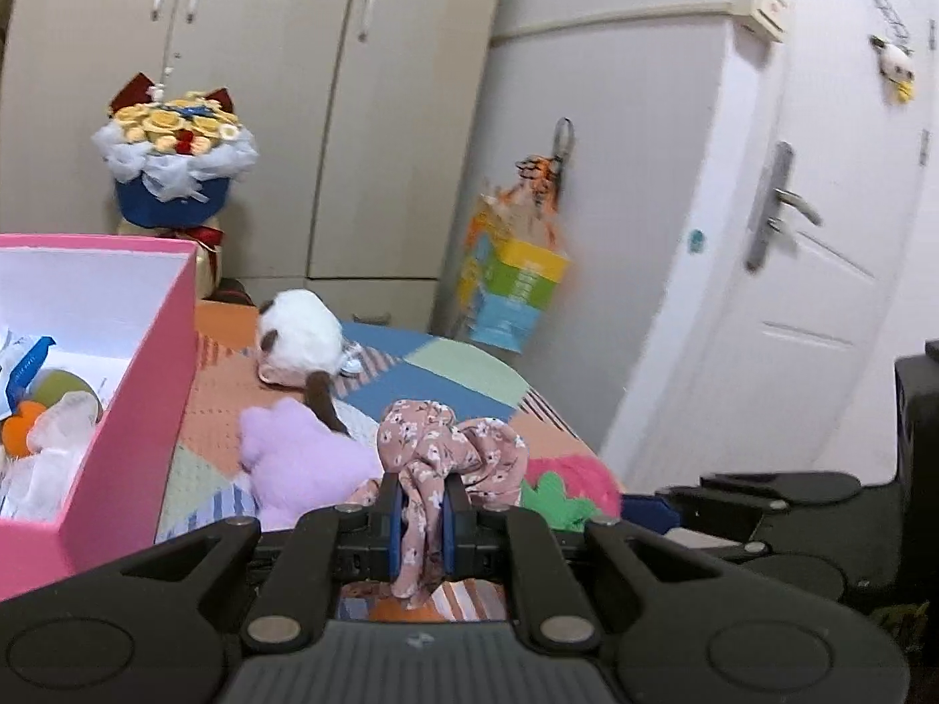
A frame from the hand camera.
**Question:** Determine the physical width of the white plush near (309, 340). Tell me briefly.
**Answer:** About 69 millimetres.

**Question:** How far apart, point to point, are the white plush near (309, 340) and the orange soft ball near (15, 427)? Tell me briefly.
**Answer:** Roughly 222 millimetres in a straight line.

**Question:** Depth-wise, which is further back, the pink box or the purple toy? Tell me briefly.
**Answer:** That would be the pink box.

